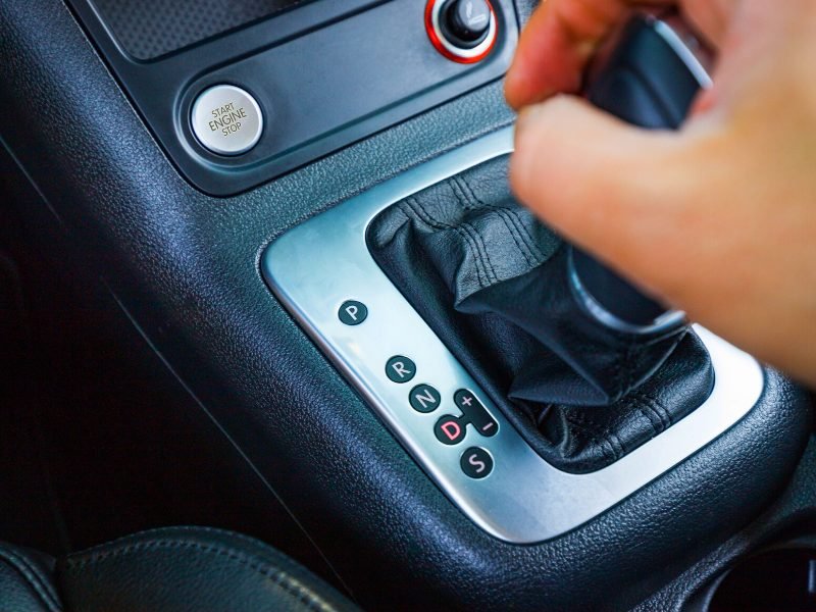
Input: How wide does the start engine stop button measure? [cm] Round it.
Output: 3 centimetres
Input: how big is the gear knob lengthwise
[cm] Round it.
Output: 10 centimetres
Input: Which lies at a shorter distance from the camera: the gear knob or the chrome trim strip at (400, 332)?
Output: the gear knob
Input: Width across the chrome trim strip at (400, 332), please. [cm] Round it.
Output: 15 centimetres
